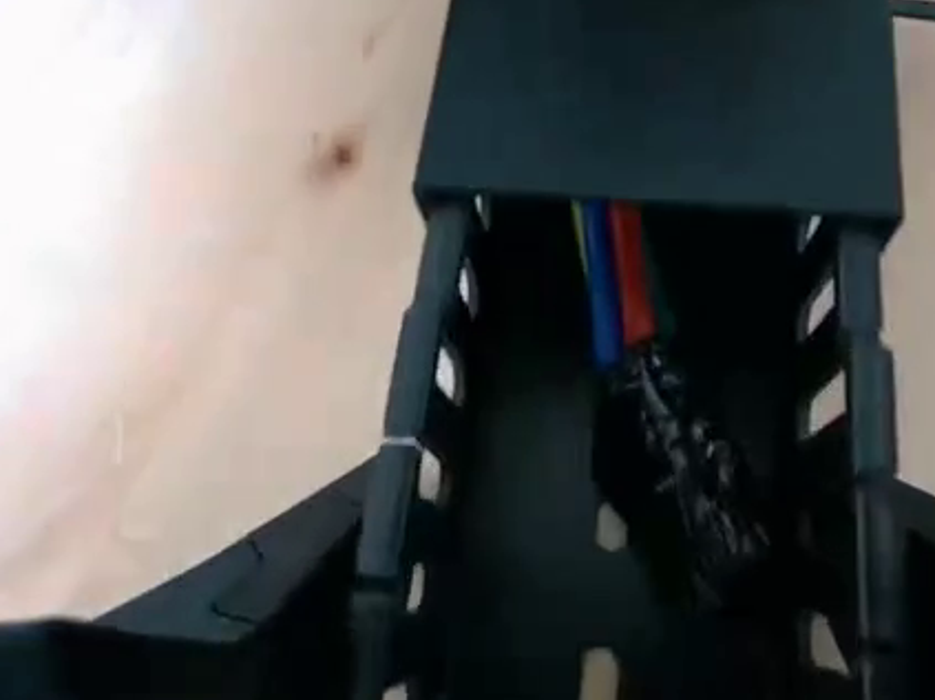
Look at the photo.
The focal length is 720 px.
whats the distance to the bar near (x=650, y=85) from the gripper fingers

2.2 in

